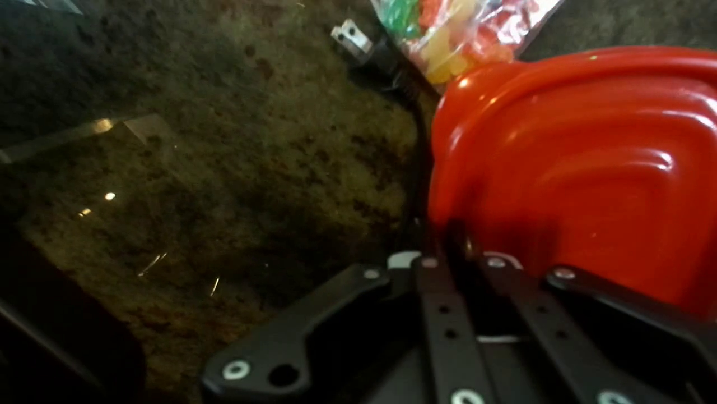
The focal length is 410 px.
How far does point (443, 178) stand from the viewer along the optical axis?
0.150 m

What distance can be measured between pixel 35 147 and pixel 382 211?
0.648 ft

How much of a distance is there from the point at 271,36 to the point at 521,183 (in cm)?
14.6

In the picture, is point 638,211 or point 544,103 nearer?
point 544,103

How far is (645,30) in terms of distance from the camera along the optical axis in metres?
0.225

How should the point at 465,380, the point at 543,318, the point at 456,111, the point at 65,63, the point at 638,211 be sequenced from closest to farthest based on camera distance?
the point at 465,380 < the point at 543,318 < the point at 456,111 < the point at 638,211 < the point at 65,63

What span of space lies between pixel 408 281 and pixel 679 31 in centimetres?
22.4

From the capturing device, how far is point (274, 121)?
0.229 meters

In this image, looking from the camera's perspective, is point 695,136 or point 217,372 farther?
point 695,136

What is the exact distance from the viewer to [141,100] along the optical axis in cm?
22.2

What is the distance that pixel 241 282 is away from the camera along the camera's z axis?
25.9 cm

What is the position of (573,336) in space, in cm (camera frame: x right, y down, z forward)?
(4.5, 2.8, 8.7)

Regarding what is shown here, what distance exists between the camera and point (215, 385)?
0.079 m

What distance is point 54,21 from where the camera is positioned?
208 mm

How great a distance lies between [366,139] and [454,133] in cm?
9.5

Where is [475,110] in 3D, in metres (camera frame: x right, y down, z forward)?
(0.039, -0.032, 0.143)

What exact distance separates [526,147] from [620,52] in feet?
0.143

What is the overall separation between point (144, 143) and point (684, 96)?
25.2cm

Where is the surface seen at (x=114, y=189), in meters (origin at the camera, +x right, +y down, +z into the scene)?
(-0.142, -0.008, 0.237)

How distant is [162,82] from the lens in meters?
0.220

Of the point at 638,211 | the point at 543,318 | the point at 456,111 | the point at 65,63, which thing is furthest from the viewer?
the point at 65,63

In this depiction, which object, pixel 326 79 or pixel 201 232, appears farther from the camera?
pixel 201 232

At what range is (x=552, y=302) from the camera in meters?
0.100
